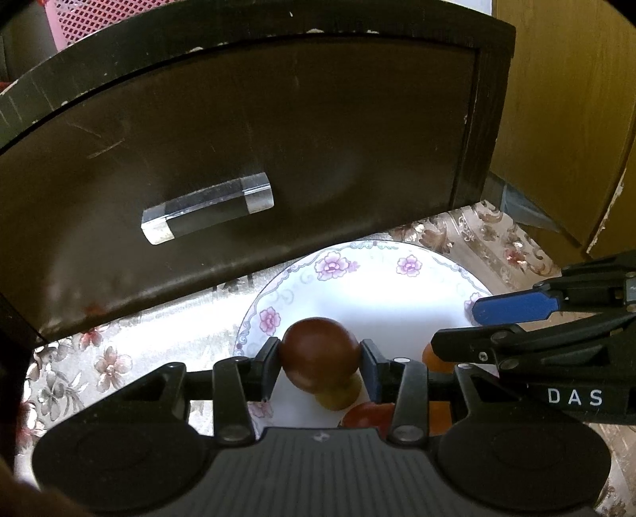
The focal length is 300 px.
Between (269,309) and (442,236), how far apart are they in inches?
6.88

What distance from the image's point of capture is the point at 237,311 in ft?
0.734

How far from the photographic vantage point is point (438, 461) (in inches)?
1.87

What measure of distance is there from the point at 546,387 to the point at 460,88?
223mm

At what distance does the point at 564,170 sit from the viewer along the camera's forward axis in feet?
1.561

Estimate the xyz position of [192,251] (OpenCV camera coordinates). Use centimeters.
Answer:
(-9.8, -1.9, 21.1)

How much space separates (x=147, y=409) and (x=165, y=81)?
0.160m

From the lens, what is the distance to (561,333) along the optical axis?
0.256 feet

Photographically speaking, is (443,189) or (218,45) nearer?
(218,45)

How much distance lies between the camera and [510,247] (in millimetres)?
253

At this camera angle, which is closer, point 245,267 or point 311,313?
point 311,313

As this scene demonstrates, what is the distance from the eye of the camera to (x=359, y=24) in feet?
0.427

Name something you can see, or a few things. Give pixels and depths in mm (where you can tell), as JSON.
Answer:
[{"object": "yellowish fruit", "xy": [338, 396]}, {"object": "dark red fruit", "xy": [320, 352], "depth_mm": 129}]

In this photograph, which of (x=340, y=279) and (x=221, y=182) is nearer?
(x=221, y=182)

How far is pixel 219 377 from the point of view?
90 millimetres

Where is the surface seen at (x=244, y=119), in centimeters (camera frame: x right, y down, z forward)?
(-4.6, -9.5, 15.8)

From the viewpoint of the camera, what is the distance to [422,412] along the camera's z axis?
0.067 metres

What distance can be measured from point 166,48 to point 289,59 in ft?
0.235
